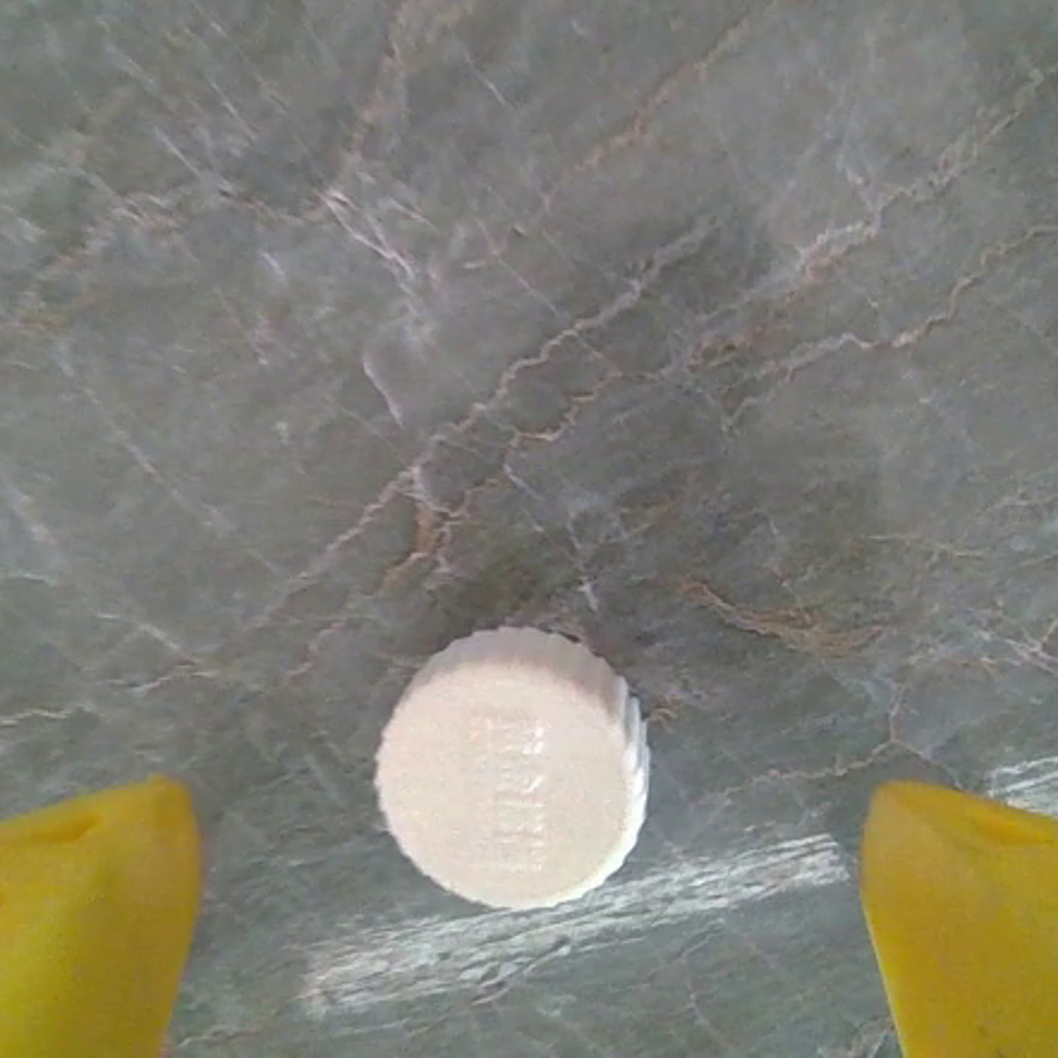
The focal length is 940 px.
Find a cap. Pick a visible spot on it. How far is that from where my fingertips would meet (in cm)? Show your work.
Where the fingertips would meet: pixel (530, 827), depth ≈ 9.3 cm
Cap: pixel (513, 764), depth ≈ 13.8 cm
Ahead = object depth − fingertip depth = 13.8 − 9.3 = 4.5 cm
Right of the fingertips ≈ -0.2 cm
Down from the fingertips ≈ 0.8 cm
Distance = √(ahead² + right² + down²) = √(4.5² + (-0.2)² + 0.8²) = 4.6 cm
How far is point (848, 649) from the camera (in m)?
0.14
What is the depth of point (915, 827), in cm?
8.2
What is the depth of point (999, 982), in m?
0.07
